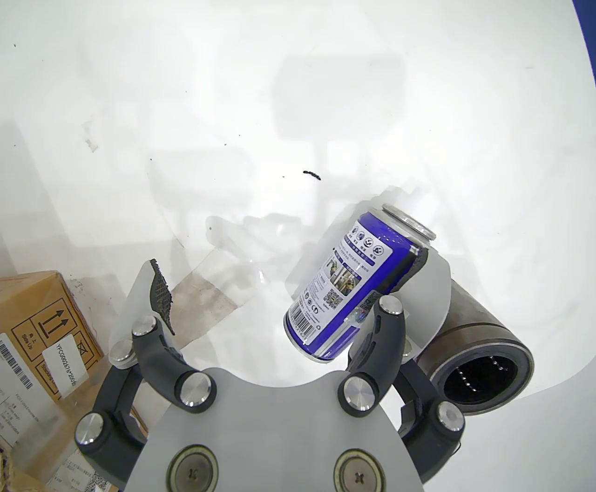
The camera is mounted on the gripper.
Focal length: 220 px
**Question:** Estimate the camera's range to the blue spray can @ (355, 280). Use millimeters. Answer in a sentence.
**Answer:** The range from the camera to the blue spray can @ (355, 280) is 122 millimeters.

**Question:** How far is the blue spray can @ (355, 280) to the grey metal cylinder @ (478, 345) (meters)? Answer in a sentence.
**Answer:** Taking depth into account, the blue spray can @ (355, 280) and the grey metal cylinder @ (478, 345) are 0.061 meters apart.

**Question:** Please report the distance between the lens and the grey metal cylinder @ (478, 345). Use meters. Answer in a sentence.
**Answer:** The grey metal cylinder @ (478, 345) is at a depth of 0.090 meters.

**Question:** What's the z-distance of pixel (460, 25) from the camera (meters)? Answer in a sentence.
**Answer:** Pixel (460, 25) lies at roughly 0.104 meters from the camera.

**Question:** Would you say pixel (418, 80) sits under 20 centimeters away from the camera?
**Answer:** yes

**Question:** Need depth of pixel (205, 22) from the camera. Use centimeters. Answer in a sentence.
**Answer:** The range from the camera to pixel (205, 22) is 12.1 centimeters.

